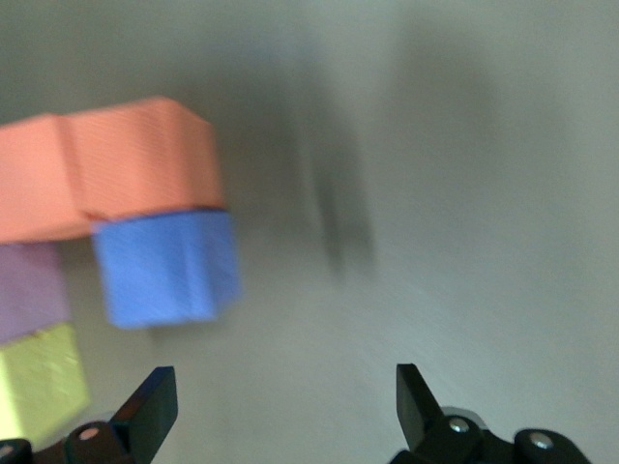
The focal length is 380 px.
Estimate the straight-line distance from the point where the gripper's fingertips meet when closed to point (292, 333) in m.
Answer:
0.10

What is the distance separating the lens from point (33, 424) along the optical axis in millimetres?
233

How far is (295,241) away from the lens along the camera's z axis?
0.846ft

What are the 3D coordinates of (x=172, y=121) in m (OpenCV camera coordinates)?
(-0.075, -0.061, 0.202)

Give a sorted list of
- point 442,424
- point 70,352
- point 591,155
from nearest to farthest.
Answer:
point 442,424, point 591,155, point 70,352

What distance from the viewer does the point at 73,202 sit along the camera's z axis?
0.20 metres

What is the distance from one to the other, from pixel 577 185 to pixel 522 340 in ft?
0.36

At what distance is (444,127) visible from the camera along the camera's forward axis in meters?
0.25

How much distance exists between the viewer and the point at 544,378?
0.816 ft

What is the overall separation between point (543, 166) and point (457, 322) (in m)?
0.12

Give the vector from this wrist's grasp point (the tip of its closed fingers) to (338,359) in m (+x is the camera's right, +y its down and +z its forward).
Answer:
(0.029, 0.027, 0.096)

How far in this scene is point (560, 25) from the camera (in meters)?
0.24

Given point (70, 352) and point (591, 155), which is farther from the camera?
point (70, 352)

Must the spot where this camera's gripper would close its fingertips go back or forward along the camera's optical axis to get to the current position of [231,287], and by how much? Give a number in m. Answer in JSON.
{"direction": "forward", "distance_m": 0.081}

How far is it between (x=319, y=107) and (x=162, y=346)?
0.663 ft

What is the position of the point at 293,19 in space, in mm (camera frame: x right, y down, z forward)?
(-12, -144, 251)

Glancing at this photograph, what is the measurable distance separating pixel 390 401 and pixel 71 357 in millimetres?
232

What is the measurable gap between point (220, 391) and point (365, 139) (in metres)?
0.20

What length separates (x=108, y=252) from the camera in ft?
0.67

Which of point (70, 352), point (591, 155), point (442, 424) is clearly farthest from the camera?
point (70, 352)

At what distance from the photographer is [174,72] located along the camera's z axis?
0.26 meters

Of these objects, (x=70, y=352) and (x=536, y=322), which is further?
(x=70, y=352)

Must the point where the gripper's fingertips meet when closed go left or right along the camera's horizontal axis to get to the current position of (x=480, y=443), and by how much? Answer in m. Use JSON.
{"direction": "right", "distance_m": 0.055}

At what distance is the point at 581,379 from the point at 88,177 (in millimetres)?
330

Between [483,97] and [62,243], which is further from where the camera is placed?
[62,243]

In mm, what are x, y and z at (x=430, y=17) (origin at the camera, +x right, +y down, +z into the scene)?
(78, -142, 244)

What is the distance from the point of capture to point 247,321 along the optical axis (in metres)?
0.26
